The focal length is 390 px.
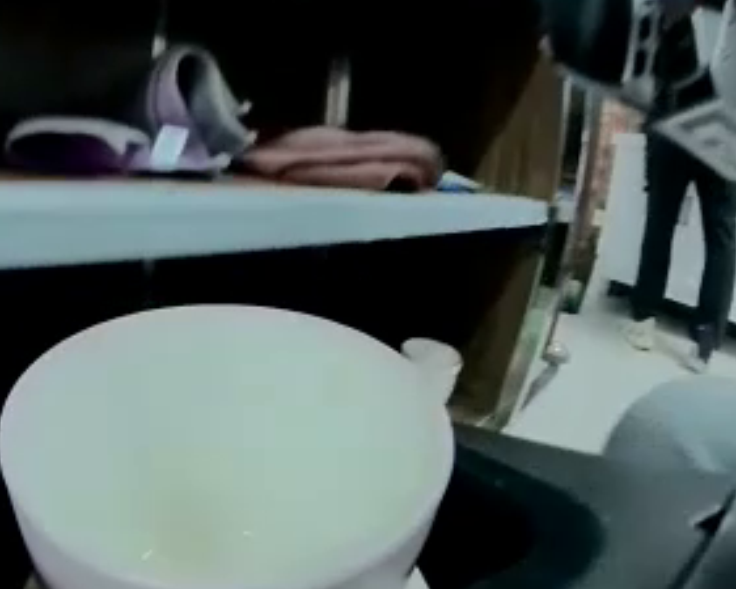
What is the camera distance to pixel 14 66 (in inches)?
11.66

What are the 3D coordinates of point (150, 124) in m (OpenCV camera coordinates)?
(-0.135, -0.110, 0.212)

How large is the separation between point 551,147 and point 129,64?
0.581 m

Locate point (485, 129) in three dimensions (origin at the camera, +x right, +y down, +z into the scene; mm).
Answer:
(181, -231, 566)

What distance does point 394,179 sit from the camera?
27.2 cm

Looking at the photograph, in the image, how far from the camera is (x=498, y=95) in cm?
54.4

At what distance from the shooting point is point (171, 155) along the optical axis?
20.2 cm

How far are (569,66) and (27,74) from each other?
0.552m

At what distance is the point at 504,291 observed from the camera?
1.901 feet

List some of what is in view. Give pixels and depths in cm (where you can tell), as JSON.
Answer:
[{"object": "brownish cloth", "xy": [339, 153], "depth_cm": 27.2}, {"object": "low white shelf board", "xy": [51, 223], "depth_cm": 10.7}, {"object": "white mug", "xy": [229, 517]}]

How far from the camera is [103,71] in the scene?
38.6 cm

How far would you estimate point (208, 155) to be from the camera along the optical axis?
0.708ft

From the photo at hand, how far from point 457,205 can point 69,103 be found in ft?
1.570

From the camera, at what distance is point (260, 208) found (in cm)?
17.3
